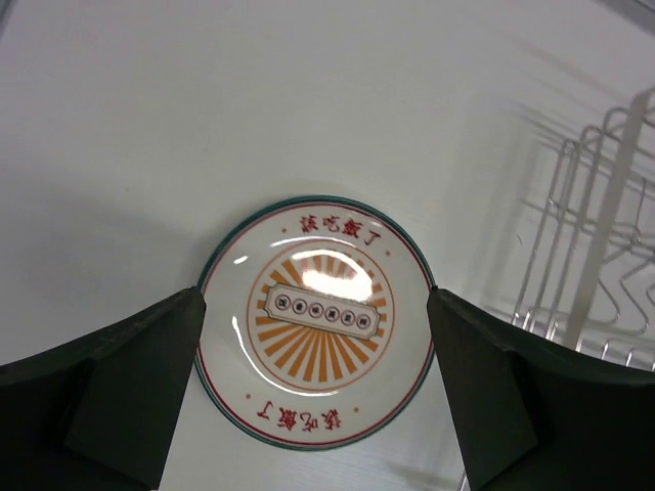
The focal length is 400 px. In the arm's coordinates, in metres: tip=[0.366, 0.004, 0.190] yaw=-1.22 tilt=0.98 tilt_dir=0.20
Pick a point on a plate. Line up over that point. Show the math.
Plate: at (316, 322)
Where the gripper would land: (273, 289)
Gap right in the image ≈ 0.036 m
Gap up in the image ≈ -0.028 m
Image right, in the arm's axes = (cos(yaw), sin(yaw)) = (cos(-1.22), sin(-1.22)) = (0.344, -0.939)
Image up, in the arm's axes = (-sin(yaw), cos(yaw)) = (0.939, 0.344)
Move = gap right × image right + gap up × image up = 0.036 × (0.344, -0.939) + (-0.028) × (0.939, 0.344) = (-0.014, -0.043) m
Goal = tip + move = (0.366, 0.004) + (-0.014, -0.043) = (0.352, -0.039) m
Length of the move = √((-0.014)² + (-0.043)²) = 0.045 m
Already lined up (within 0.02 m)? 0.045 ≥ 0.02, so no
